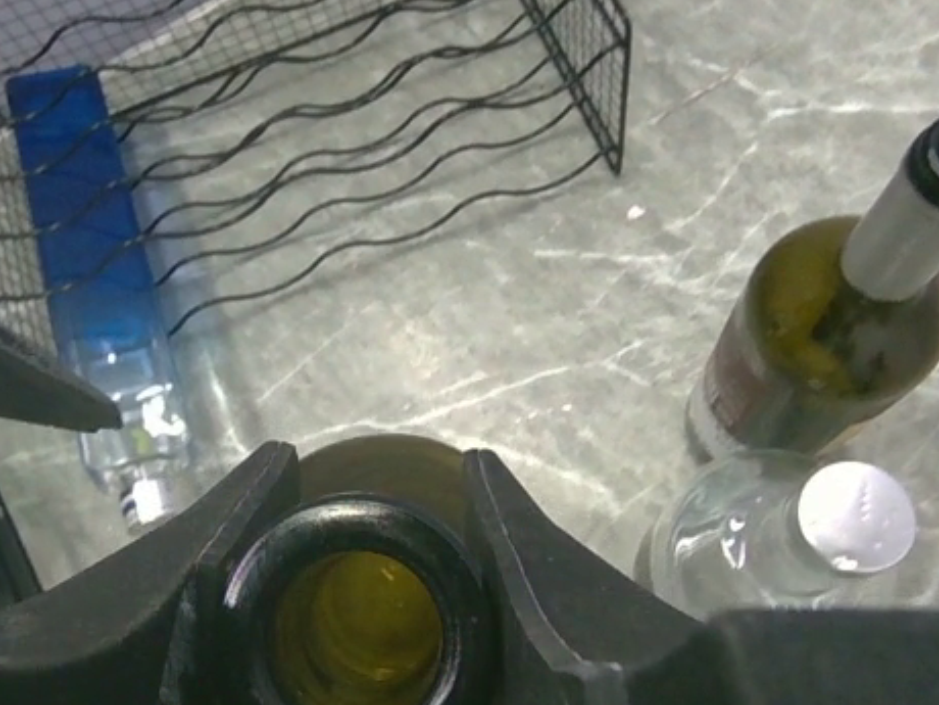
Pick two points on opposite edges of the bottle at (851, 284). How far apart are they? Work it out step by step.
True size ≈ 6.8 cm
Opposite edges: (804, 227), (925, 374)
Apparent size = √((925 - 804)² + (374 - 227)²) = 190 px
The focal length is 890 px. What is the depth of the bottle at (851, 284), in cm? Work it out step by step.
Distance from the camera = focal length · true size / apparent size = 890 · 6.8 / 190 = 31.9 cm
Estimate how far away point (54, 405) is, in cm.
24.9
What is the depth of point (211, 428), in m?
0.555
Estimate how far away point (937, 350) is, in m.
0.318
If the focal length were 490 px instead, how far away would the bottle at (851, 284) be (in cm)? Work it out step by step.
Distance from the camera = focal length · true size / apparent size = 490 · 6.8 / 190 = 17.5 cm
